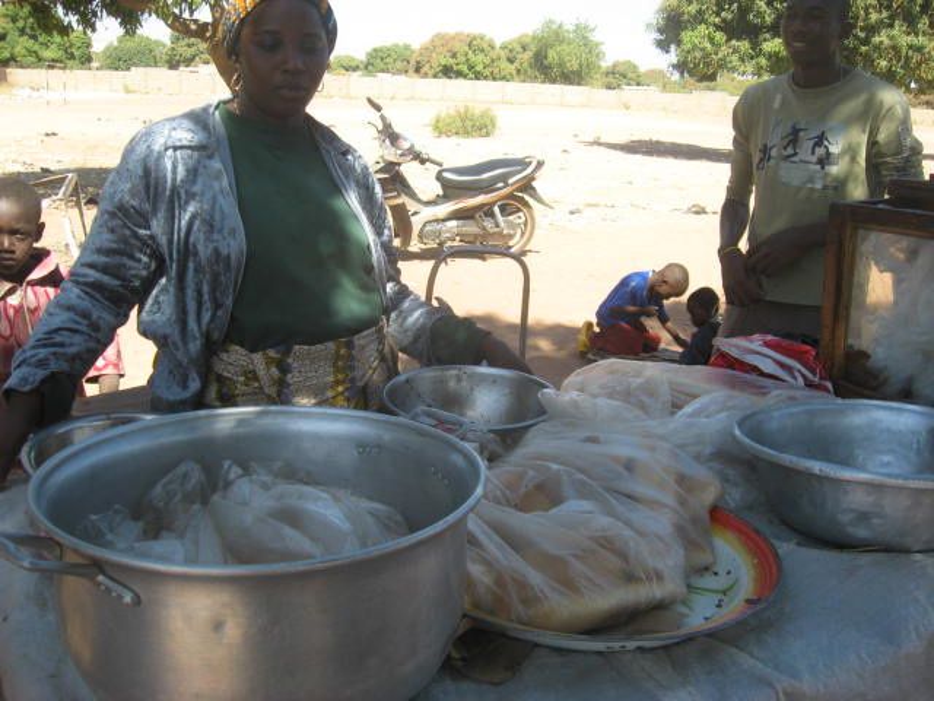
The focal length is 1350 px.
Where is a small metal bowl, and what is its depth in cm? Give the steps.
Location: (469, 397)
Edge pixels: (383, 390), (543, 406)
Apparent span = √((543 − 383)² + (406 − 390)²) = 161 px
Actual span ≈ 27.4 cm
Depth = focal length × actual span ÷ apparent span = 1350 × 27.4 ÷ 161 = 229.8 cm
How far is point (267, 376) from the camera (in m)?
2.151
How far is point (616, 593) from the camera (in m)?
1.699
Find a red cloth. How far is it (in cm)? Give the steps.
Location: (772, 359)
Edge pixels: (715, 346), (829, 377)
Apparent span = √((829 − 715)² + (377 − 346)²) = 118 px
Actual span ≈ 21.6 cm
Depth = focal length × actual span ÷ apparent span = 1350 × 21.6 ÷ 118 = 247.1 cm
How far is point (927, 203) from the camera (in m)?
2.338
